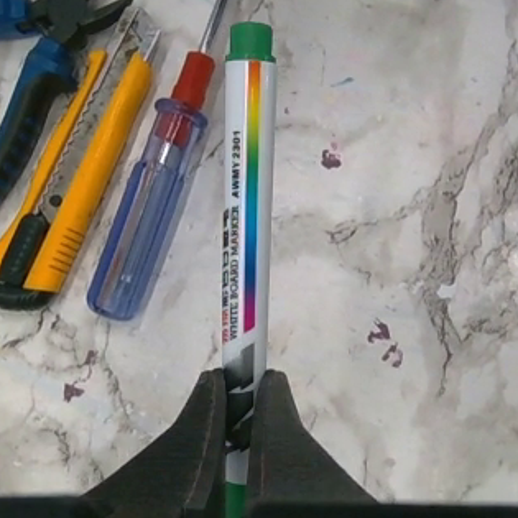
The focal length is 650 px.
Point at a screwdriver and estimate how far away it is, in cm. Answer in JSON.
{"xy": [157, 189], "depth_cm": 27.0}
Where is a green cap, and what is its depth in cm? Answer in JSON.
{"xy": [250, 38], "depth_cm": 13.0}
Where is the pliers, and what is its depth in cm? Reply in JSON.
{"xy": [61, 17], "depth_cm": 28.2}
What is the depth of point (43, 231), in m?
0.274
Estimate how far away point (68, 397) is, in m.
0.282
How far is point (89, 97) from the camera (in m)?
0.282
